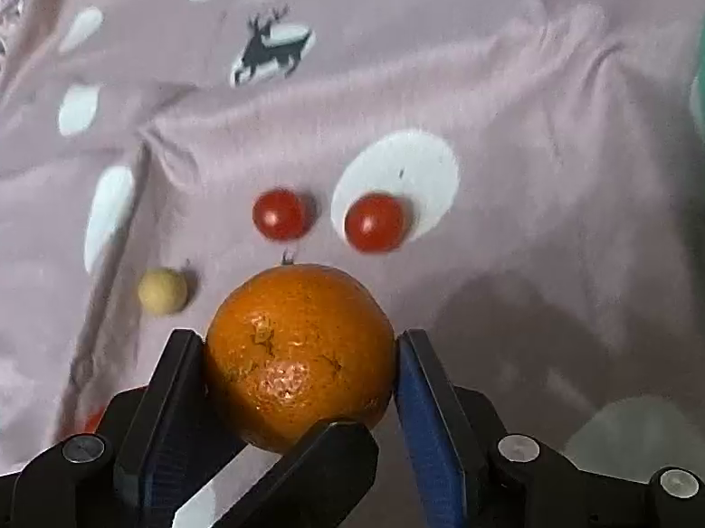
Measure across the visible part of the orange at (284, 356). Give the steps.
Real size ≈ 3.8 cm
Opposite edges: (208, 378), (391, 328)
Size in the image = √((391 − 208)² + (378 − 328)²) = 190 px
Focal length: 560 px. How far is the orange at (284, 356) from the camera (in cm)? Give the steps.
Distance from the camera = focal length × real size / size in the image = 560 × 3.8 / 190 = 11.2 cm
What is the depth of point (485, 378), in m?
0.198
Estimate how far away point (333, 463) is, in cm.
8.9
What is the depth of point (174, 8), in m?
0.521
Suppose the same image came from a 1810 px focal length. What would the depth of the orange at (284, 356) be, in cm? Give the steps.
Distance from the camera = focal length × real size / size in the image = 1810 × 3.8 / 190 = 36.2 cm
